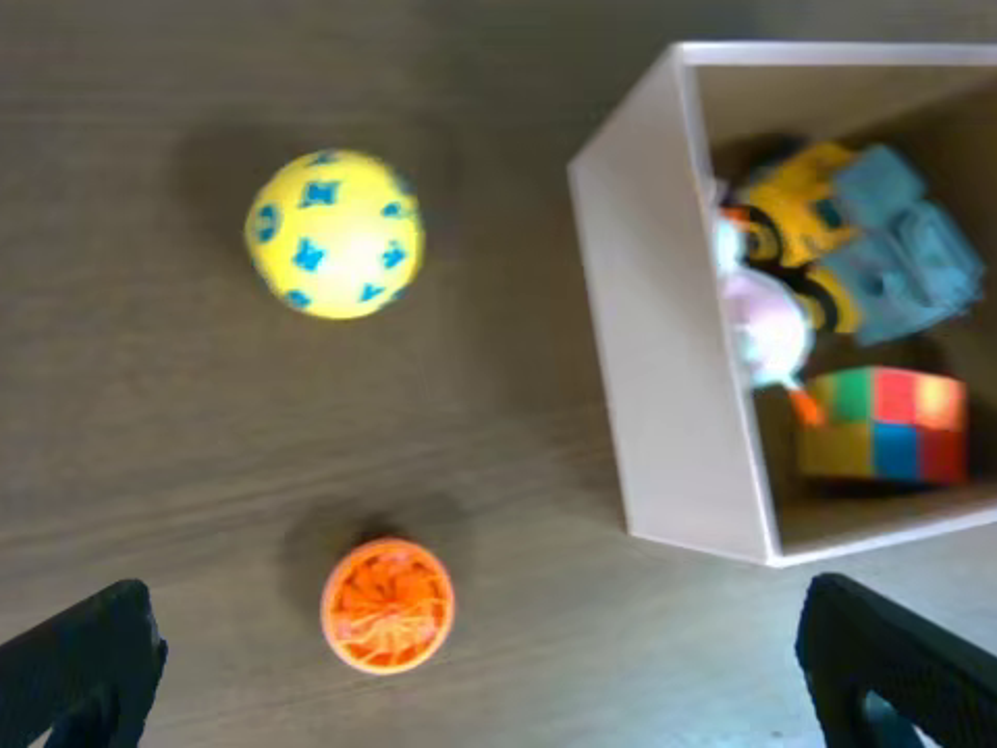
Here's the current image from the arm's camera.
Q: How far are you from the orange ridged disc at x=389, y=601? Measure from the fingertips.
A: ~0.182 meters
Q: How far are you from the multicoloured cube at x=887, y=437? Measure from the fingertips.
A: ~0.273 meters
Q: How far are you from the yellow ball at x=333, y=235? Measure from the fingertips.
A: ~0.179 meters
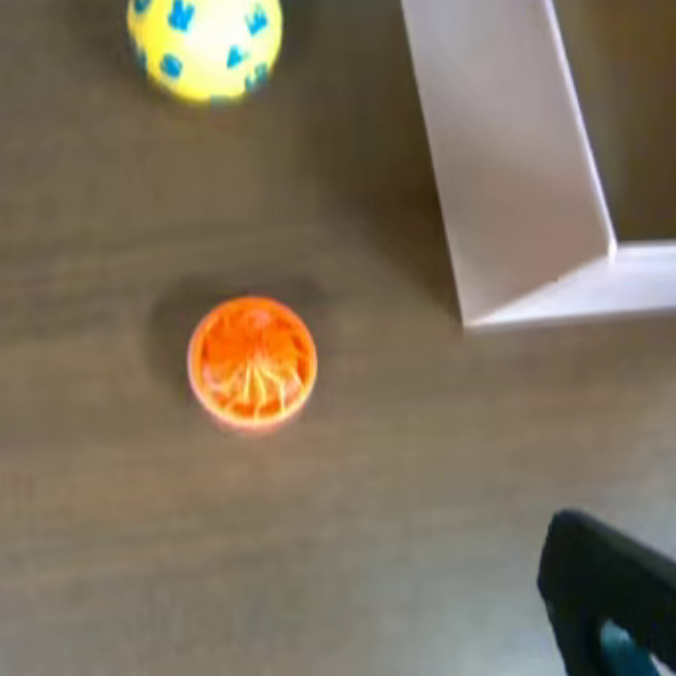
Q: How far are you from the orange ridged disc at x=253, y=351? Measure from the fingertips.
A: ~0.160 meters
Q: How far are you from the yellow ball at x=205, y=8? Measure from the fingertips.
A: ~0.222 meters
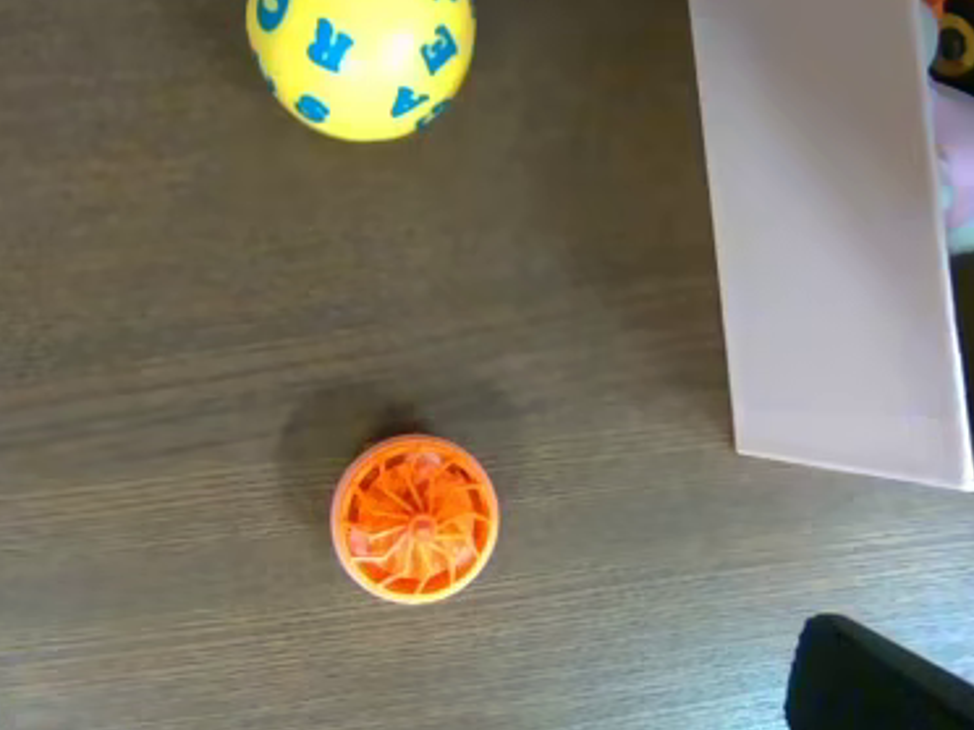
Q: How far are you from the yellow ball at x=360, y=1? Measure from the fingertips.
A: ~0.183 meters
Q: How far are you from the orange ridged disc at x=412, y=519? Measure from the fingertips.
A: ~0.163 meters
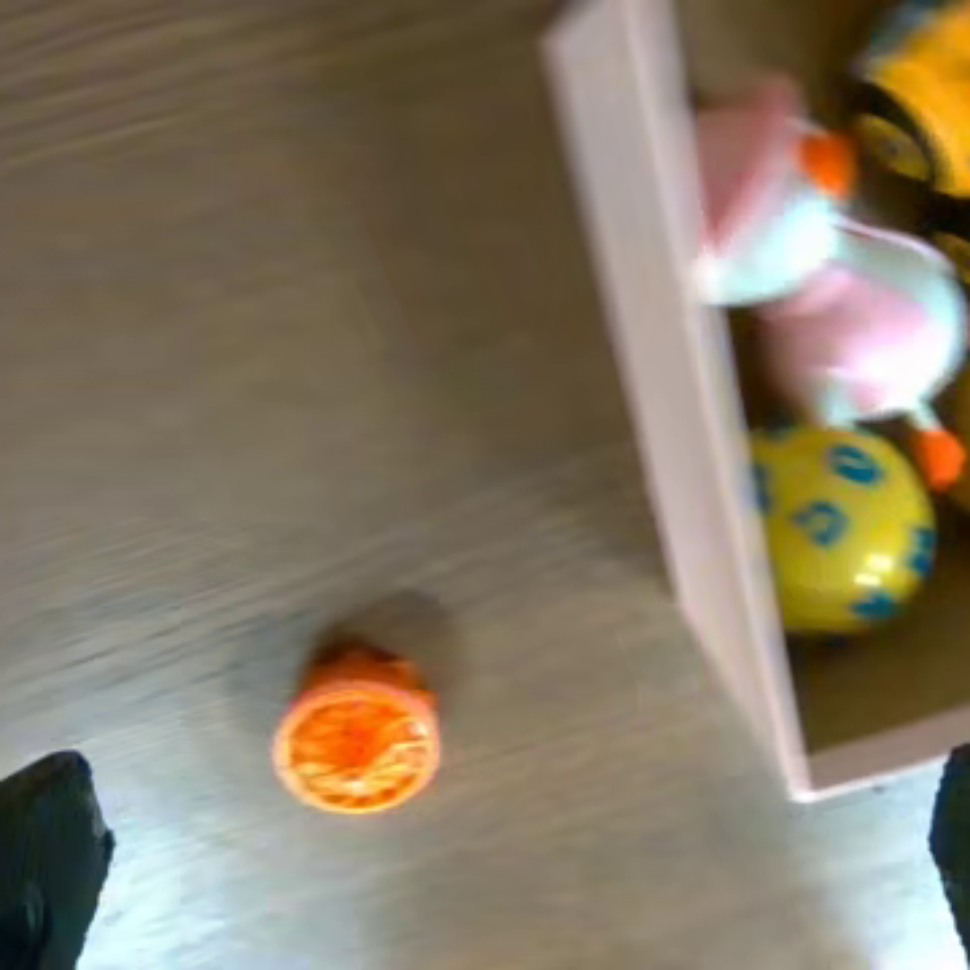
Q: How far are you from the yellow ball at x=844, y=507? Measure from the fingertips.
A: ~0.164 meters
